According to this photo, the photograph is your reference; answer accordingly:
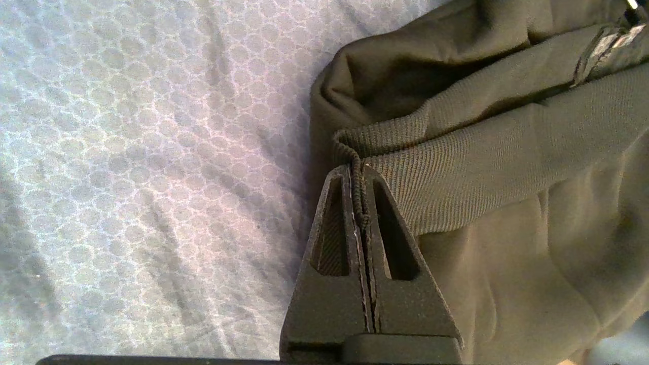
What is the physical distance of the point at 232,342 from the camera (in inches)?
6.44

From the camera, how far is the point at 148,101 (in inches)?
4.80

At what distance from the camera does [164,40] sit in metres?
0.120

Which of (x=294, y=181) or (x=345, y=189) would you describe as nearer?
(x=345, y=189)

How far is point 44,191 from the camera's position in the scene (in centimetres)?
11.5

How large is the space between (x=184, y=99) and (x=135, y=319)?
93mm

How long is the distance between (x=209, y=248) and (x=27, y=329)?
0.068 metres

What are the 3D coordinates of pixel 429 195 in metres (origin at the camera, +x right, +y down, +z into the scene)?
(0.051, 0.005, 0.158)

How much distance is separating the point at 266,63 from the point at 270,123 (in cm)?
2.4

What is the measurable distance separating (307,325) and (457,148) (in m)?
0.119

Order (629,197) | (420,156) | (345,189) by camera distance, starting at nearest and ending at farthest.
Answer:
1. (345,189)
2. (420,156)
3. (629,197)

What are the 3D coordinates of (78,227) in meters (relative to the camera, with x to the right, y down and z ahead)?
(-0.089, 0.015, 0.121)

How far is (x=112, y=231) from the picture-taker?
12.5cm

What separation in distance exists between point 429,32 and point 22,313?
0.199 meters

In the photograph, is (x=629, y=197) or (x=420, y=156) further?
(x=629, y=197)

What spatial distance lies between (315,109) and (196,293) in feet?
0.314

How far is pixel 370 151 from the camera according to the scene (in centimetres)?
14.2

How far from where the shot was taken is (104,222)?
0.406 ft

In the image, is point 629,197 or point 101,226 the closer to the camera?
point 101,226

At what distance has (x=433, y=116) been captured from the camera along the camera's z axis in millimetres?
151

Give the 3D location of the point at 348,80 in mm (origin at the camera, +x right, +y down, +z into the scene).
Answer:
(11, -46, 143)

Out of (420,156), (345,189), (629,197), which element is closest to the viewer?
(345,189)

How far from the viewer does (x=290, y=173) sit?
15.0 centimetres
